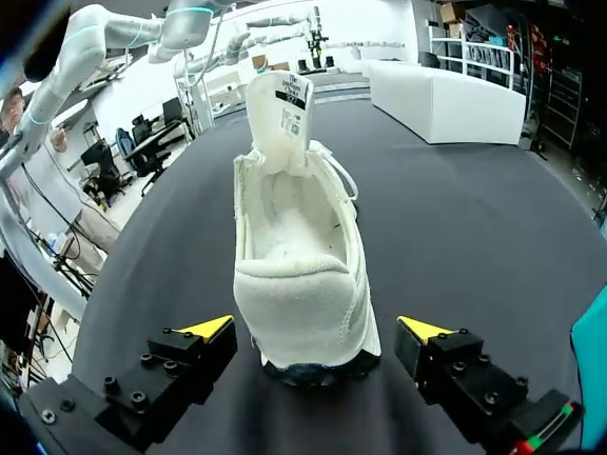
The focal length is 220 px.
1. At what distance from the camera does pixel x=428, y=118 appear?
0.333 meters
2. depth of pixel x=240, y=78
3.538 meters
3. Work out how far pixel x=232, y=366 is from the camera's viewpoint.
0.152 meters
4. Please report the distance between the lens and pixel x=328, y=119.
0.555 meters
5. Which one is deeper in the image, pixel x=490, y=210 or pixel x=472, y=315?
pixel x=490, y=210
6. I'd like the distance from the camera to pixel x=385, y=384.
0.121 meters
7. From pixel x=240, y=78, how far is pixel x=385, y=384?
4.784 meters
